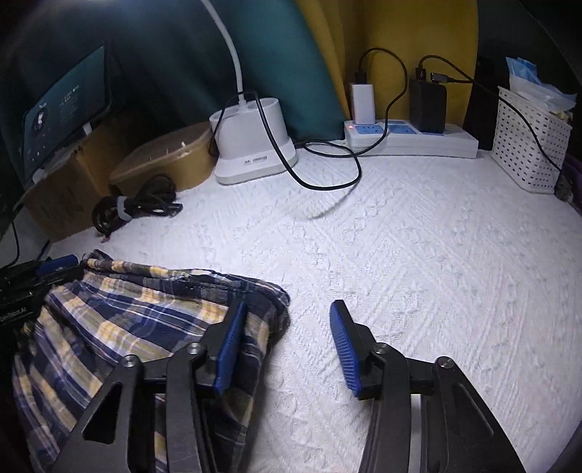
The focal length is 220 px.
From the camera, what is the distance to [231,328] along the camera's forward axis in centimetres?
9.1

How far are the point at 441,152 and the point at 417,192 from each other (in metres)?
0.103

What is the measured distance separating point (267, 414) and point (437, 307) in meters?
0.121

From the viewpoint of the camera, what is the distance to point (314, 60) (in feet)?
0.635

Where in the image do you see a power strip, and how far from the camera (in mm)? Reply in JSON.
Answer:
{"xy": [411, 138], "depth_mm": 217}

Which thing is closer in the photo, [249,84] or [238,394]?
[238,394]

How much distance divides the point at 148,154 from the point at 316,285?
28.1cm

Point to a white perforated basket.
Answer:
(527, 145)

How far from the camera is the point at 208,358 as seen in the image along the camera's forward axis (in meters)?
0.073

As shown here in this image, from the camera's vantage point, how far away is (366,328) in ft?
0.308

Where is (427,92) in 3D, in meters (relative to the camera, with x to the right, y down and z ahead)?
(0.165, -0.186, 0.180)

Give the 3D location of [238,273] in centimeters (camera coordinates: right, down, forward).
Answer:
(-3.8, 1.9, 16.4)

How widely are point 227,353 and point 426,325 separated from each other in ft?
0.372

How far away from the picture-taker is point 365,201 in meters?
0.193

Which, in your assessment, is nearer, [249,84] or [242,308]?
[242,308]

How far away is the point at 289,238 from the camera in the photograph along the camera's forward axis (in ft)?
0.589

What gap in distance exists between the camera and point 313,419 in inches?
3.66

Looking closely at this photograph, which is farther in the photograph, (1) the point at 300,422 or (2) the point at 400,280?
(2) the point at 400,280

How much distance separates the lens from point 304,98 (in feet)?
0.782
